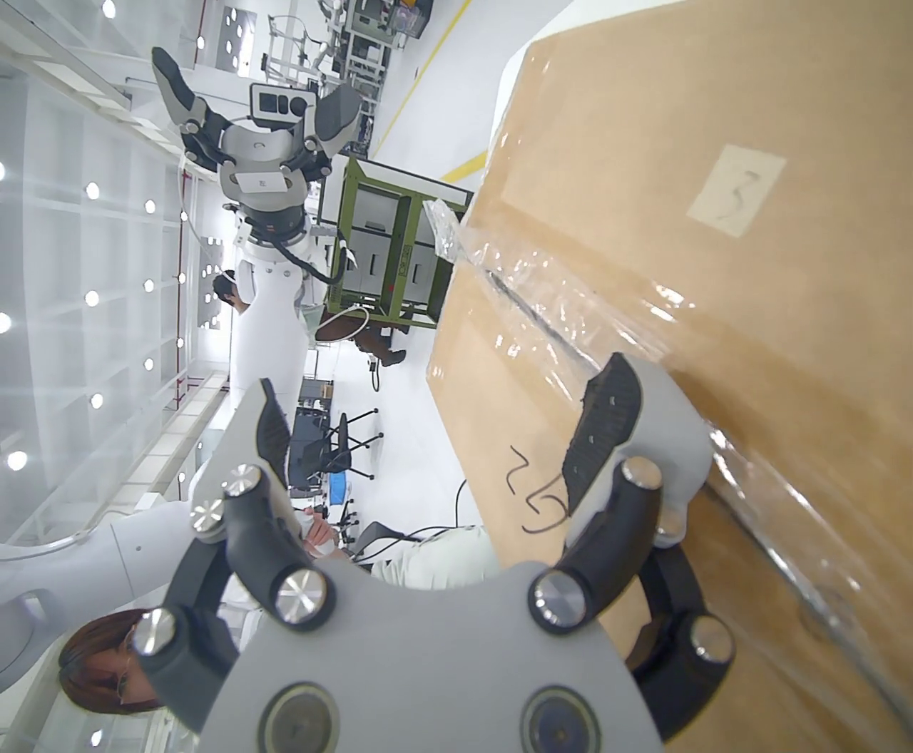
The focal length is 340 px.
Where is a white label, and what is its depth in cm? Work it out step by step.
Location: (743, 176)
Opposite edges: (714, 227), (757, 151)
Size in pixels = sqrt((757 - 714)^2 + (227 - 151)^2) = 87 px
Physical size ≈ 1.9 cm
Distance = focal length * physical size / size in pixels = 340 * 1.9 / 87 = 7.4 cm
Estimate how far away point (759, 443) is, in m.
0.072
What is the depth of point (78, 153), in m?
3.684
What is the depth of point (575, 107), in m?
0.133
